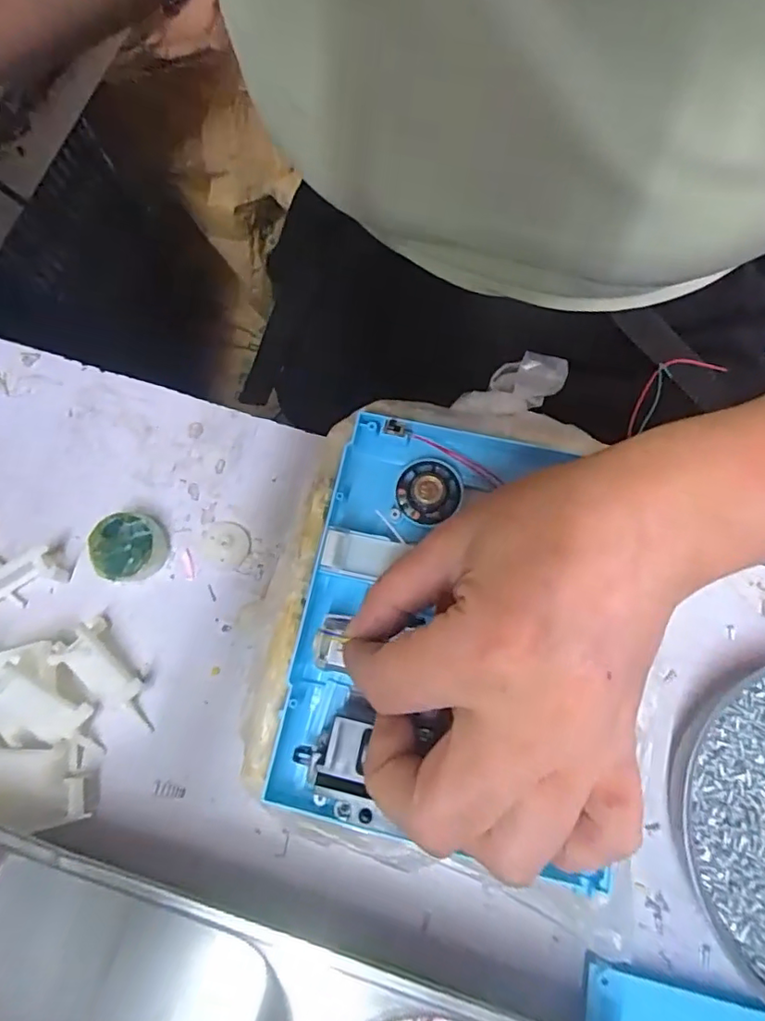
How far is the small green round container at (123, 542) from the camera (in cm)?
27.7
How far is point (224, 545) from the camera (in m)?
0.28
